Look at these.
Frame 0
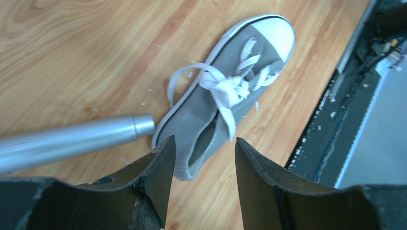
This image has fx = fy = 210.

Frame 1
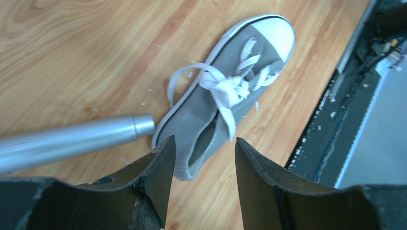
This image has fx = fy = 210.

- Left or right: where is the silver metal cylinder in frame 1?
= left
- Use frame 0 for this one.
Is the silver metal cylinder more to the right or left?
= left
